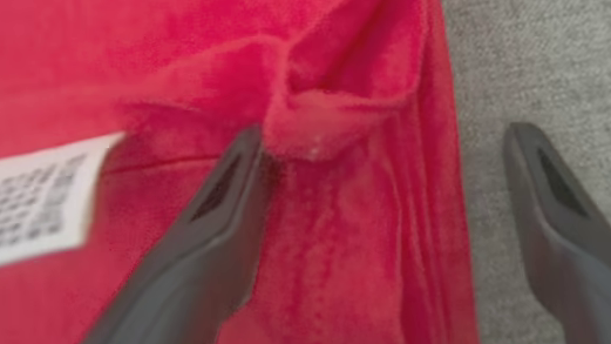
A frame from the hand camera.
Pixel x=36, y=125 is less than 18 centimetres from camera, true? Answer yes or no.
Yes
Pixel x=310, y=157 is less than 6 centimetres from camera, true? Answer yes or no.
No
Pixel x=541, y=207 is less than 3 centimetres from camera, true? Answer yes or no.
No
